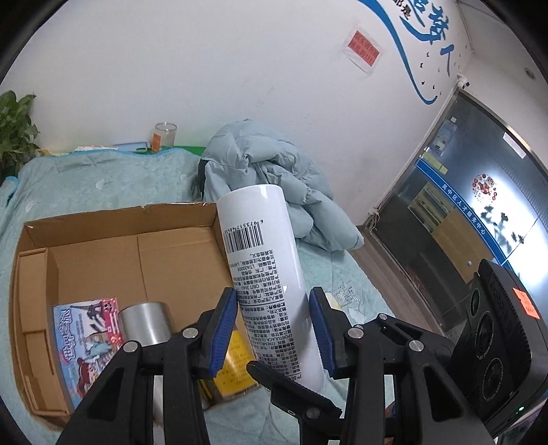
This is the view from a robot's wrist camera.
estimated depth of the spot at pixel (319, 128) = 47.0 in
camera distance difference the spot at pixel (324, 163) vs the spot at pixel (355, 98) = 15.0 in
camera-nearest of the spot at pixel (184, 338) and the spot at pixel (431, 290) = The spot at pixel (184, 338)
